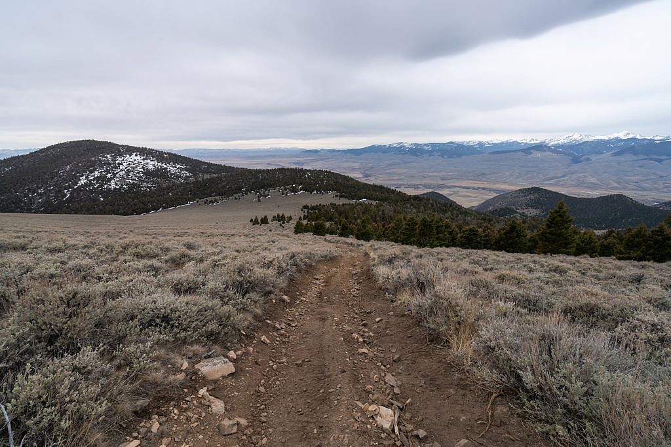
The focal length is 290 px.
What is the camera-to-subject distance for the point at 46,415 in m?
2.55

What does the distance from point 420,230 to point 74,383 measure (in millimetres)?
41527

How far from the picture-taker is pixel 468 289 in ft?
22.4

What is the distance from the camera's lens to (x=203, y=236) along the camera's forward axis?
80.5 ft

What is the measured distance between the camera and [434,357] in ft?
15.6

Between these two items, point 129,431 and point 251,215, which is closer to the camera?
point 129,431

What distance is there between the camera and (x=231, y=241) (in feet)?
57.6

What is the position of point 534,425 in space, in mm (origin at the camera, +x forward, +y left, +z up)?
(3029, -2071, -2108)

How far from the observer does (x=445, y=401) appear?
374cm

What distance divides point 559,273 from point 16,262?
18.0 m

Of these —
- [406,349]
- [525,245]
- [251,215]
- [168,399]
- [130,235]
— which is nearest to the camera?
[168,399]

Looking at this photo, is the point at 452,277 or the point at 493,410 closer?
the point at 493,410

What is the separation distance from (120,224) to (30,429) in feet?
211

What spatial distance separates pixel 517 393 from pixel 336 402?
2234 millimetres

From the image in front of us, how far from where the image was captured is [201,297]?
5617mm

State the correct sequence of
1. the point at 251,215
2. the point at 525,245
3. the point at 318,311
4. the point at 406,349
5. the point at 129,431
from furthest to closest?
the point at 251,215 > the point at 525,245 > the point at 318,311 > the point at 406,349 > the point at 129,431

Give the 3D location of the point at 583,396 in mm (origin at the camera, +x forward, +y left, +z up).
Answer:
(3041, -2593, -1808)

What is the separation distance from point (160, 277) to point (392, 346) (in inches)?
212

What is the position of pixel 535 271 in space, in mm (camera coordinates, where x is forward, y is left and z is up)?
(11656, -7995, -1943)

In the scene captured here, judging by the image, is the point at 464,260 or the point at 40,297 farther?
the point at 464,260

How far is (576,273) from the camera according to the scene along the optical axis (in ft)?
37.2

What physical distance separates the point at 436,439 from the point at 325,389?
1.54m

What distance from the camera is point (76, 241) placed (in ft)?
42.1
